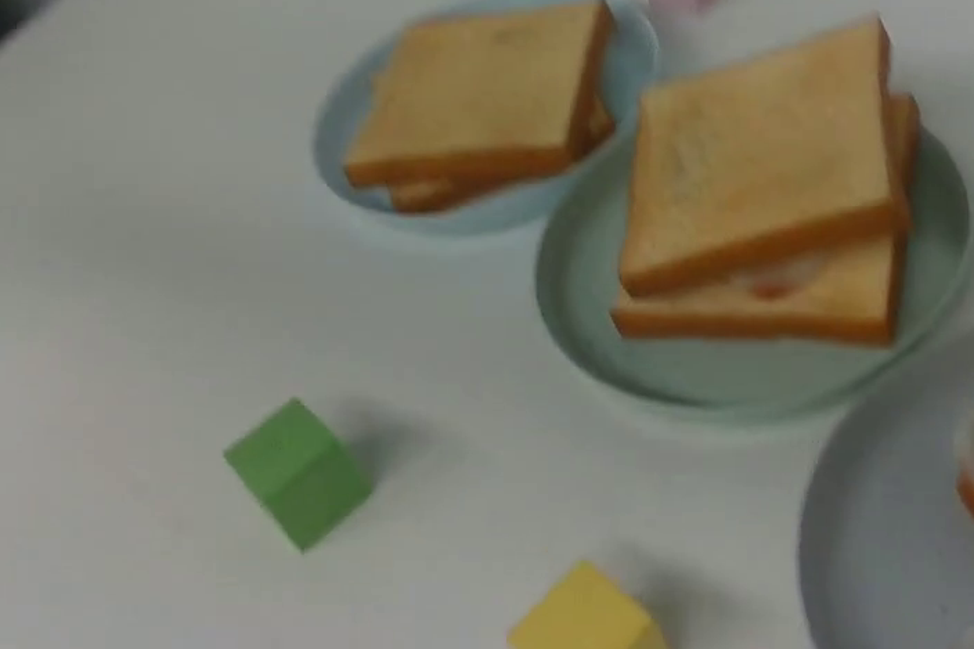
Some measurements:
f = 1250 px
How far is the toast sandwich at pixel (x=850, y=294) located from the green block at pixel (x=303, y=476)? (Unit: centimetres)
22
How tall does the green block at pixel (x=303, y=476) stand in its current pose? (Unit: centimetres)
4
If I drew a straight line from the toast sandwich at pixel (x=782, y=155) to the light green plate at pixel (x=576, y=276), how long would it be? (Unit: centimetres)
11
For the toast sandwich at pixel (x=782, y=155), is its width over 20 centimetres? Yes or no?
No
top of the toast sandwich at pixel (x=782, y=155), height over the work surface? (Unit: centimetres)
6
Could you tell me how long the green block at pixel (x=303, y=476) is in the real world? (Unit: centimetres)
5
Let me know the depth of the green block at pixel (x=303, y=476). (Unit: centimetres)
47
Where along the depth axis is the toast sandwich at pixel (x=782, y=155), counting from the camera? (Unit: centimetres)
50
